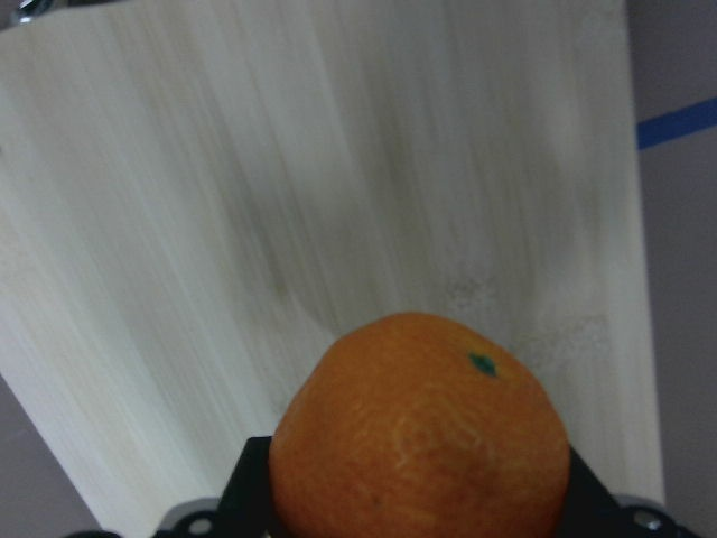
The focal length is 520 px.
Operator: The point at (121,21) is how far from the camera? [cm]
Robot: 14.8 centimeters
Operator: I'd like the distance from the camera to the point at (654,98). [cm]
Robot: 18.0 centimeters
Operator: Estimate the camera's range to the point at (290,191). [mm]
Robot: 169 millimeters
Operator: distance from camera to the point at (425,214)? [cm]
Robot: 17.5 centimeters
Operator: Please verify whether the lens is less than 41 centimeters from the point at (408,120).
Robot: yep
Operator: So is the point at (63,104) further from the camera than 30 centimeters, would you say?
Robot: nope
